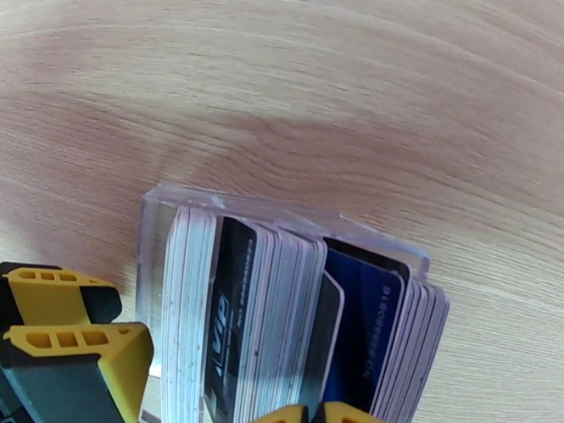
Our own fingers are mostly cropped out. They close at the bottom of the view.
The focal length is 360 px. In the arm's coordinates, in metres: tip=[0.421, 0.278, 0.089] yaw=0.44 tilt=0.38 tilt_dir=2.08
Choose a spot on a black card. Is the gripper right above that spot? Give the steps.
Black card: at (235, 257)
Going straight down, the gripper lands at: (317, 398)
Offset right in the image ≈ -0.024 m
Offset up in the image ≈ 0.042 m
Image right, in the arm's axes = (cos(yaw), sin(yaw)) = (cos(0.44), sin(0.44)) = (0.905, 0.426)
Image up, in the arm's axes = (-sin(yaw), cos(yaw)) = (-0.426, 0.905)
Move = offset right × image right + offset up × image up = -0.024 × (0.905, 0.426) + 0.042 × (-0.426, 0.905) = (-0.040, 0.028) m
Goal = tip + move = (0.421, 0.278) + (-0.040, 0.028) = (0.381, 0.306) m
Length of the move = √((-0.040)² + 0.028²) = 0.049 m
Lined up (within 0.02 m)? 0.049 ≥ 0.02, so no
